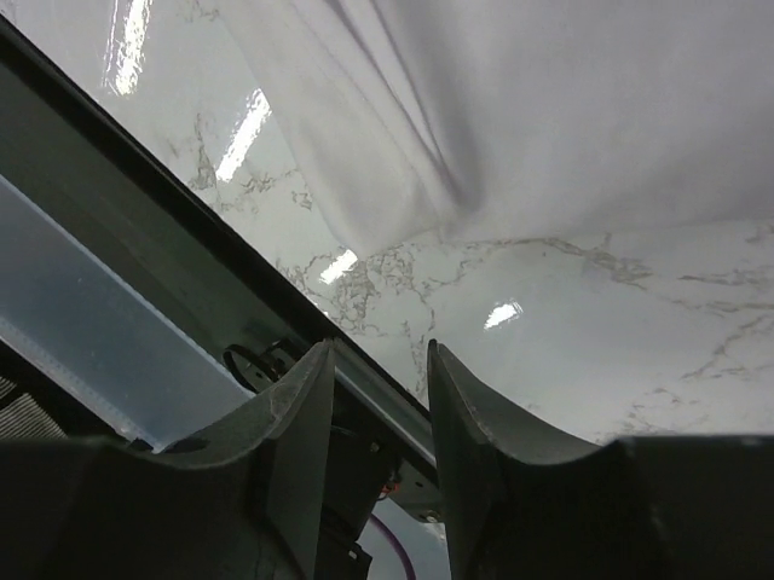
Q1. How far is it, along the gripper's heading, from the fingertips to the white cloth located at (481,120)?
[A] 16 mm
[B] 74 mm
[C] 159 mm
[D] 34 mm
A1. B

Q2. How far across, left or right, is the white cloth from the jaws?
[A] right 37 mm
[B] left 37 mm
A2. A

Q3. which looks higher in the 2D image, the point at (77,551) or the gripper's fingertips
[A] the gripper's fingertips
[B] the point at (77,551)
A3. A

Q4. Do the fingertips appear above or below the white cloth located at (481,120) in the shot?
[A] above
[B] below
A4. B

